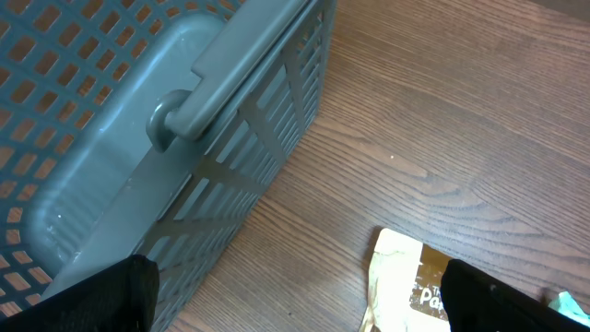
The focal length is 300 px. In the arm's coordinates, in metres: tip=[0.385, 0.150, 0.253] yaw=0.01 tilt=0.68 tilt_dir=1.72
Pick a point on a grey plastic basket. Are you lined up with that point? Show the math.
Grey plastic basket: at (157, 194)
Spot straight below the gripper: (319, 244)
Error right in the picture ≈ -0.054 m
Error up in the picture ≈ 0.027 m
Picture right, in the arm's axes = (cos(yaw), sin(yaw)) = (cos(0.01), sin(0.01)) = (1.000, 0.010)
Picture up, in the arm's axes = (-sin(yaw), cos(yaw)) = (-0.010, 1.000)
Move = error right × picture right + error up × picture up = -0.054 × (1.000, 0.010) + 0.027 × (-0.010, 1.000) = (-0.054, 0.026) m
New position = tip + move = (0.385, 0.150) + (-0.054, 0.026) = (0.331, 0.176) m
Distance to move = √((-0.054)² + 0.026²) = 0.060 m
Lined up (within 0.02 m)? 0.060 ≥ 0.02, so no
